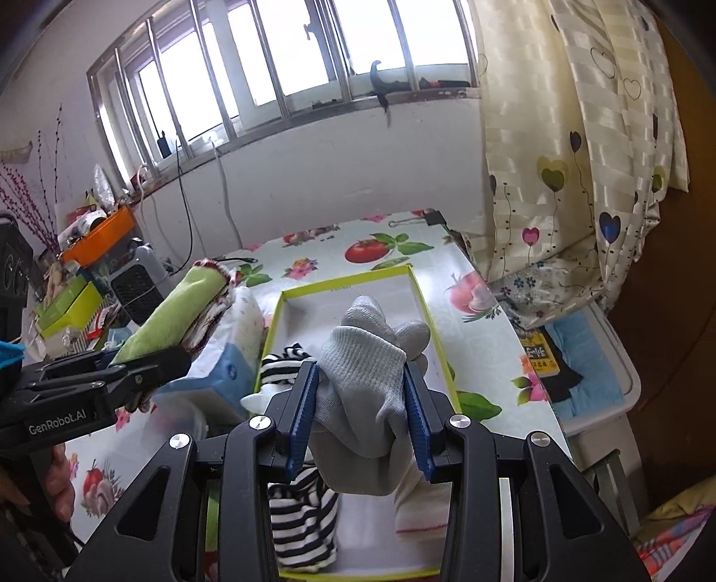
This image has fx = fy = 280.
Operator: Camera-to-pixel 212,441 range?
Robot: 7 cm
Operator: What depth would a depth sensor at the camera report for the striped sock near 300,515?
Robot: 13 cm
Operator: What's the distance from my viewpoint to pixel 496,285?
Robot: 55 cm
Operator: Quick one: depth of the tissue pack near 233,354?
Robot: 22 cm
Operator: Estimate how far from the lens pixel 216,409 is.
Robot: 20 cm
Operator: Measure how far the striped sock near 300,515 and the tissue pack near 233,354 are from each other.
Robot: 14 cm
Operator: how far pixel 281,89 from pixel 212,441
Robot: 62 cm
